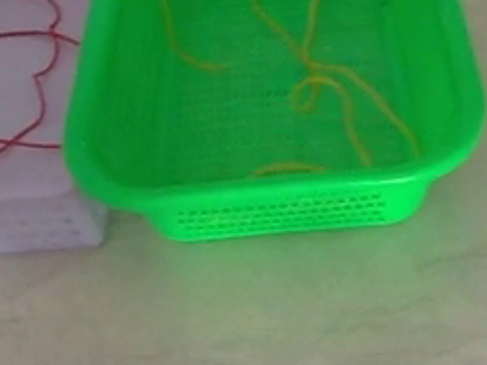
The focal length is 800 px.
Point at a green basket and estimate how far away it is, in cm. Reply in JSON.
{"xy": [293, 207], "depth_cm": 50.5}
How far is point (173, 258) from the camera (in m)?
0.553
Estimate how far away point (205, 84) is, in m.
0.655
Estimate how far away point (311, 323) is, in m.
0.509
